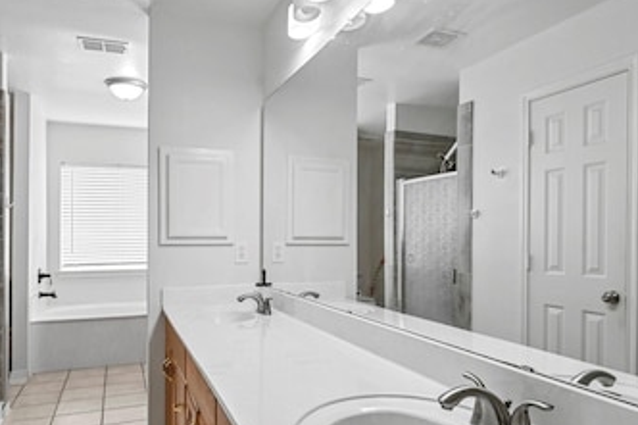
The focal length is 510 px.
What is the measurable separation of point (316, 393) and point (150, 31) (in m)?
2.31

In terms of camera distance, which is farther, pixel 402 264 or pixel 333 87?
pixel 333 87

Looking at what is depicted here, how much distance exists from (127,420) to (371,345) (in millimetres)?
2305

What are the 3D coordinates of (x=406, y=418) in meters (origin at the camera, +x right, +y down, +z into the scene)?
(0.18, 0.44, 1.04)

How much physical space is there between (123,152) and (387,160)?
428cm

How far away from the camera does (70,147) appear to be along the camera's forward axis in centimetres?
513

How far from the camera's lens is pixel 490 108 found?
3.88ft

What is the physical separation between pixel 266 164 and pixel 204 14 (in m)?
0.87

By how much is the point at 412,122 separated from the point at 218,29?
5.83 ft

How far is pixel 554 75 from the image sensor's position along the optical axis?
1025mm

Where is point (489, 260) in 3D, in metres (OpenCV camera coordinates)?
(0.40, 0.12, 1.18)

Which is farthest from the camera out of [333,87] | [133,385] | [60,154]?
[60,154]

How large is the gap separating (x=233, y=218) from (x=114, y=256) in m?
2.88

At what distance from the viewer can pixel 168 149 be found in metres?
2.74

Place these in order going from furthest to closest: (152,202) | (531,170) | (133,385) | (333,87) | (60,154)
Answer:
(60,154)
(133,385)
(152,202)
(333,87)
(531,170)

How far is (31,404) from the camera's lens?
3477 millimetres

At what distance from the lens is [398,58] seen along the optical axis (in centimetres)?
163

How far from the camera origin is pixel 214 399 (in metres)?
1.22

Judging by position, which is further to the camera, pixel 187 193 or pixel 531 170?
pixel 187 193

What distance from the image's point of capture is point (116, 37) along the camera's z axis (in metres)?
3.20

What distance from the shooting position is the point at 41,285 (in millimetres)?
4856

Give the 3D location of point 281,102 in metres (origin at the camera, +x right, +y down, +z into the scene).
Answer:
(-0.20, -0.57, 2.73)
